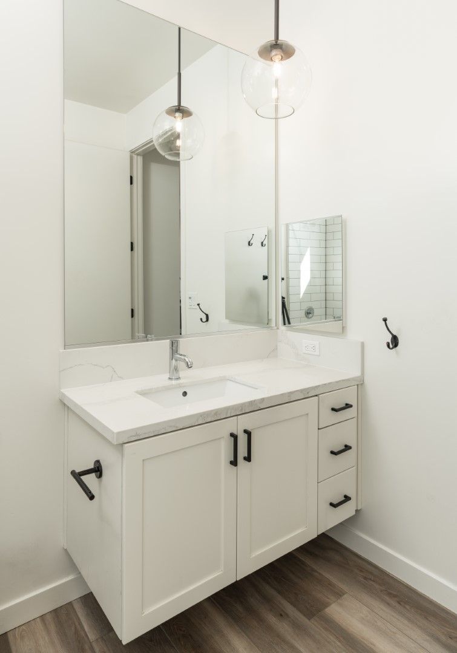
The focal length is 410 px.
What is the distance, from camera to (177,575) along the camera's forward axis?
4.19ft

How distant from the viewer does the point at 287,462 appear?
5.16ft

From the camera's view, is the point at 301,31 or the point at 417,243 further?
the point at 301,31

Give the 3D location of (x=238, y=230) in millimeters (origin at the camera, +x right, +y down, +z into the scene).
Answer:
(51, -508, 2164)

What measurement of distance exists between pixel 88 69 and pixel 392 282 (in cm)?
150

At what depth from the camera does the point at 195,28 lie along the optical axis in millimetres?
1980

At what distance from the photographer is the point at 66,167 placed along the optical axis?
158 cm

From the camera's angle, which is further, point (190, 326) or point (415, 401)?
point (190, 326)

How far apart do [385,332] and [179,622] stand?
4.58 ft

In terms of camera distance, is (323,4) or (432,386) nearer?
(432,386)

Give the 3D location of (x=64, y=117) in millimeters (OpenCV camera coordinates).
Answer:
(-629, -802, 1566)

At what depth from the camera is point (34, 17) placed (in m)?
1.48

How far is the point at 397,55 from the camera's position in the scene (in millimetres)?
1646

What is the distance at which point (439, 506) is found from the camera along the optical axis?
1.60 metres

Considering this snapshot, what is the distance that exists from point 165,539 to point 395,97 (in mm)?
1856

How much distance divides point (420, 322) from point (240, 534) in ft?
3.45

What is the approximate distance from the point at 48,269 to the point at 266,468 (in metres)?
1.11

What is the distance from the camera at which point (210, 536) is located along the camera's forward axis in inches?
53.3

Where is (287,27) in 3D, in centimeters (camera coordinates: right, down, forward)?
(31, -156, 212)

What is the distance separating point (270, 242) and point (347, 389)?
2.99 ft

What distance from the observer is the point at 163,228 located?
6.13 feet
